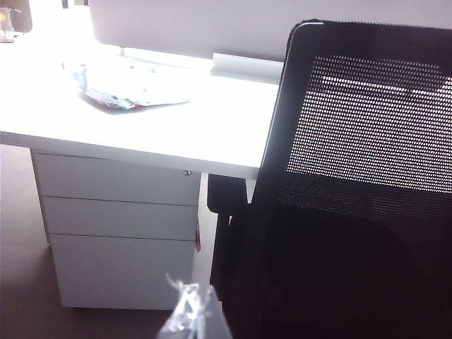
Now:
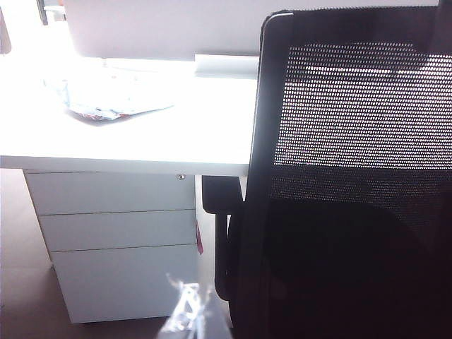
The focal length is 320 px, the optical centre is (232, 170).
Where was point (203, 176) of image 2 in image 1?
[210, 175]
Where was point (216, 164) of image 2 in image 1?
[226, 164]
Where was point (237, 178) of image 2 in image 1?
[243, 180]
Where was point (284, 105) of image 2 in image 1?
[302, 113]
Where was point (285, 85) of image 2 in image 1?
[306, 94]
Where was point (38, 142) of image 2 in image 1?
[52, 124]
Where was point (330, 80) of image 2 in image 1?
[349, 92]
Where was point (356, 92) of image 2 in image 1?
[373, 108]
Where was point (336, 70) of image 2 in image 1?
[356, 84]
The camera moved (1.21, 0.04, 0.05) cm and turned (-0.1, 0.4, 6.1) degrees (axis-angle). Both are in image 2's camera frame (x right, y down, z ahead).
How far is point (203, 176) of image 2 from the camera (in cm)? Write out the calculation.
Same point in image 1: (210, 175)
Lens distortion: small
With the camera's turn undone = (210, 175) rotated by (0.1, -0.4, -6.1) degrees = (208, 177)
Shift in x = 208 - 203 = 5 px, too small to triangulate
Depth by eye ≈ 66.9 cm
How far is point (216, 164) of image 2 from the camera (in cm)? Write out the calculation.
Same point in image 1: (226, 164)
Lens distortion: small
With the camera's turn undone = (226, 164) rotated by (0.1, -0.4, -6.1) degrees = (223, 164)
Shift in x = 223 - 216 = 7 px, too small to triangulate
Depth by eye ≈ 55.6 cm
